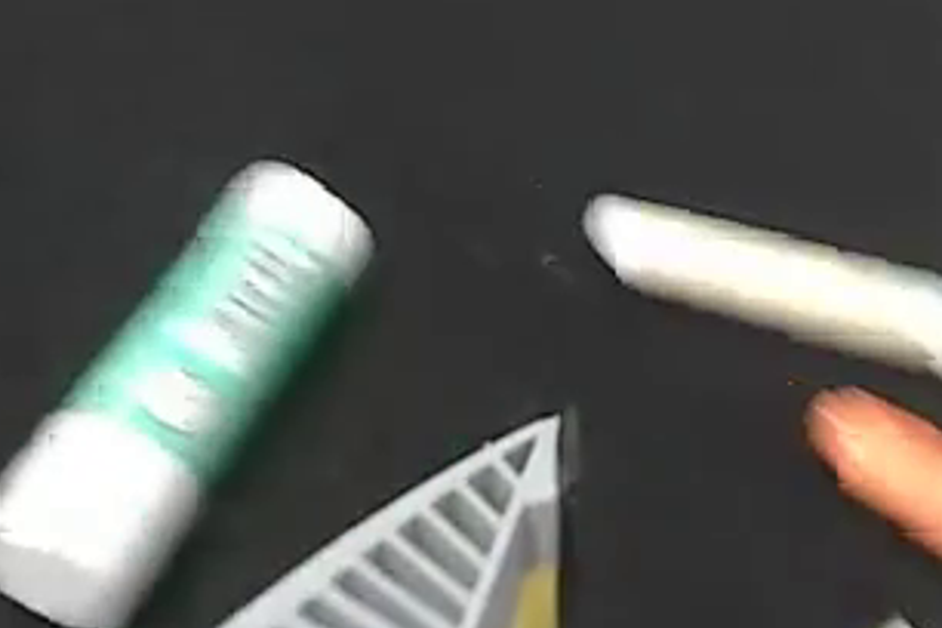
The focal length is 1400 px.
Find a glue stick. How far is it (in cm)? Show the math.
Pixel: (167, 386)
Edges: (22, 605), (319, 181)
Size in pixels = √((319 − 22)² + (605 − 181)²) = 518 px
Real size ≈ 8.8 cm
Depth = focal length × real size ÷ size in pixels = 1400 × 8.8 ÷ 518 = 23.8 cm
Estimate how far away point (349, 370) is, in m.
0.252
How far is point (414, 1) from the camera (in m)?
0.332
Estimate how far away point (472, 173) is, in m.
0.296
